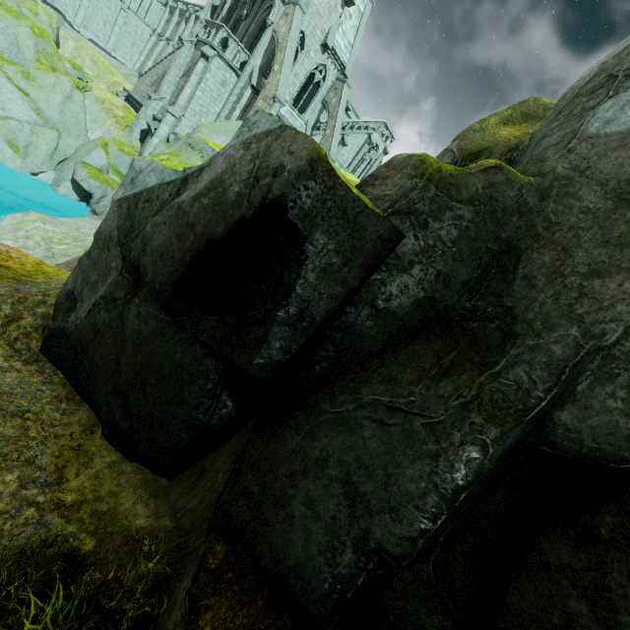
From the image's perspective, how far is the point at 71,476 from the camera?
4078 mm

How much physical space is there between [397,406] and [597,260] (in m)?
2.03

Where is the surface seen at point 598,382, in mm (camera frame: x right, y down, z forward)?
(2185, 519, 2424)

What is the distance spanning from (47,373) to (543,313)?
6.63 metres

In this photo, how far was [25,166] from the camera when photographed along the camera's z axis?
63.6 feet

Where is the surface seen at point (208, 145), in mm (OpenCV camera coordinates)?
(-1691, -2689, 4988)

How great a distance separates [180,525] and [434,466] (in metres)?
3.46

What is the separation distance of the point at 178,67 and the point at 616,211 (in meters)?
30.0

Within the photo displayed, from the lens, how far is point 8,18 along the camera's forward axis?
26344 mm

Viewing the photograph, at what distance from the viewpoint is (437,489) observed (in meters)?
2.67

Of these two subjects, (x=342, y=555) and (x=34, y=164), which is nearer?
(x=342, y=555)

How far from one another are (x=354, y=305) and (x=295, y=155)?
1504 mm

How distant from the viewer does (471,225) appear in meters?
2.98

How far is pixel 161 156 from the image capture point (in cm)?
486

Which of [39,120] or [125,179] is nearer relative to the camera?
[125,179]

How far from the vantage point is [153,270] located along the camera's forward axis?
360 centimetres

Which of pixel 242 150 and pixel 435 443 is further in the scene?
pixel 242 150

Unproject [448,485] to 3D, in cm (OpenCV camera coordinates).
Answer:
(112, 143, 264)

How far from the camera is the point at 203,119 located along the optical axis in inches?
956

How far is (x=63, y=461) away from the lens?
4.17 meters

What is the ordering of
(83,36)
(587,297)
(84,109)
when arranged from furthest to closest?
(83,36)
(84,109)
(587,297)

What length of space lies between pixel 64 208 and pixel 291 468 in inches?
996

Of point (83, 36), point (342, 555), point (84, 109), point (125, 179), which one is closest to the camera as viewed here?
point (342, 555)
